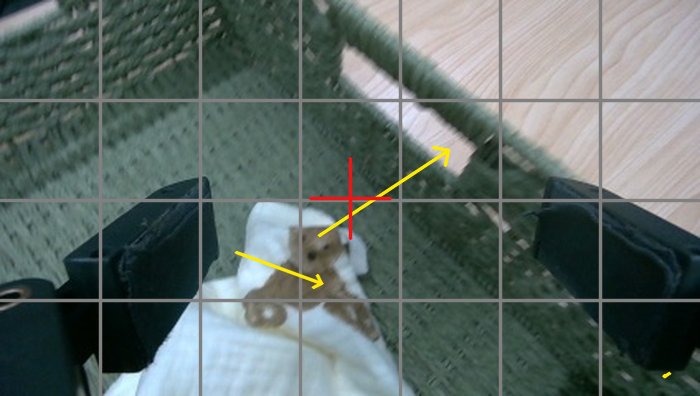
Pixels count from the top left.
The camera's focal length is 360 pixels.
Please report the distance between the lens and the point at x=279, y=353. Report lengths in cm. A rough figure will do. 16 centimeters
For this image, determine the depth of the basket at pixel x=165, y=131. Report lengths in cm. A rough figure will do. 25 centimeters
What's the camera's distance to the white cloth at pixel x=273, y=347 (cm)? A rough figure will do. 16 centimeters
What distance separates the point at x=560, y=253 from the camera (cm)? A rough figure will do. 9 centimeters
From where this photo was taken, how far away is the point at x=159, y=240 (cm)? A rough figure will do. 7 centimeters
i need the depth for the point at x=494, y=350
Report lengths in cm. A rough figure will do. 20 centimeters
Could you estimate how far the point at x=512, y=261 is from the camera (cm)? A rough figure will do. 17 centimeters
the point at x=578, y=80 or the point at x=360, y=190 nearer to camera the point at x=360, y=190
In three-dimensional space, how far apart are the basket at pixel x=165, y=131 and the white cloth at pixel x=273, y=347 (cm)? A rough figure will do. 18 centimeters
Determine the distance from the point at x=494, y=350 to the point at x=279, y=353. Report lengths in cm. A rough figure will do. 12 centimeters
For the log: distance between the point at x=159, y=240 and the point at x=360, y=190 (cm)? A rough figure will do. 17 centimeters
